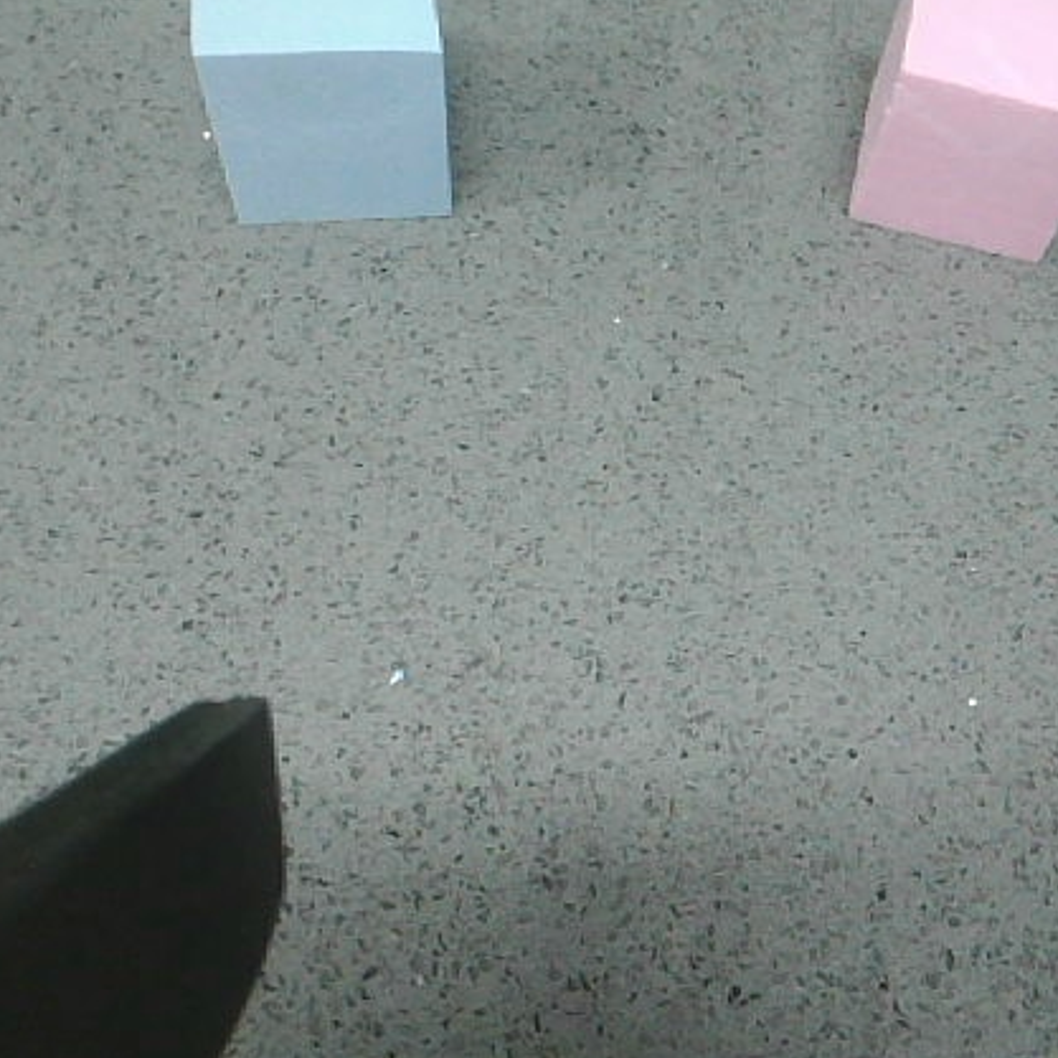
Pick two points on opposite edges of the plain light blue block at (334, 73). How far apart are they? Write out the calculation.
Actual size ≈ 5.9 cm
Endpoints: (200, 79), (441, 70)
Apparent size = √((441 − 200)² + (79 − 70)²) = 241 px
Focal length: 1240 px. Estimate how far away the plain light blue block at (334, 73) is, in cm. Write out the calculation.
Distance = focal length × actual size / apparent size = 1240 × 5.9 / 241 = 30.4 cm
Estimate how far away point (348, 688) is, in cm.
29.3
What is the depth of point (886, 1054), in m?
0.270
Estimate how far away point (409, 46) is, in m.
0.317
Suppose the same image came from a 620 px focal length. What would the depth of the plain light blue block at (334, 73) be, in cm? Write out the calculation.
Distance = focal length × actual size / apparent size = 620 × 5.9 / 241 = 15.2 cm
